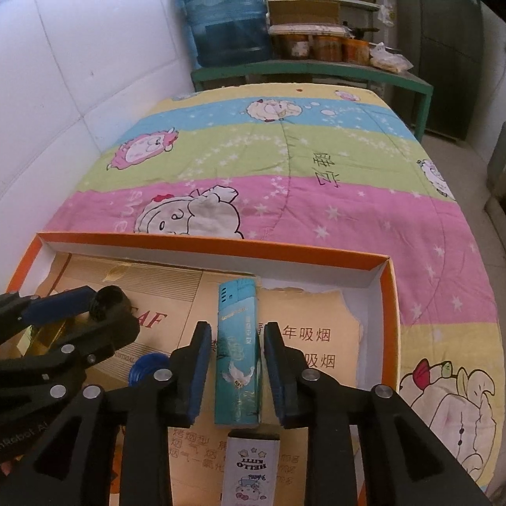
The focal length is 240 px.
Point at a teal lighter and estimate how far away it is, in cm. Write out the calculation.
Pixel: (238, 354)
Edges: (216, 352), (259, 352)
Apparent size = 259 - 216 = 43 px
Real size ≈ 2.2 cm
Distance = focal length · real size / apparent size = 240 · 2.2 / 43 = 12.3 cm
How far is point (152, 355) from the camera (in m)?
0.115
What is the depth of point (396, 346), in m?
0.085
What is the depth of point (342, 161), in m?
0.210
